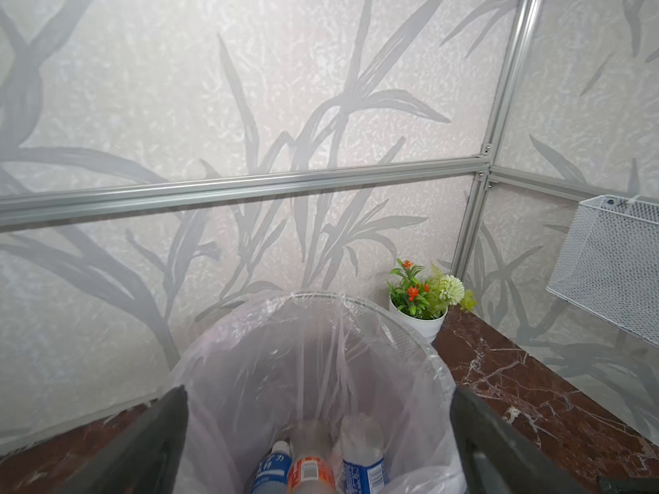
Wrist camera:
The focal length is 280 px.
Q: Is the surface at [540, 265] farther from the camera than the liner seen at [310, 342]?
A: Yes.
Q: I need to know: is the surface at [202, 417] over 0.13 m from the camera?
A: Yes.
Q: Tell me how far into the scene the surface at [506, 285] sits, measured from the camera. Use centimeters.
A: 77.8 cm.
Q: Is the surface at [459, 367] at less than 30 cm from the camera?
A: No.
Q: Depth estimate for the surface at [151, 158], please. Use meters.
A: 0.415 m.
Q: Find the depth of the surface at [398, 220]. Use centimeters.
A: 71.2 cm.
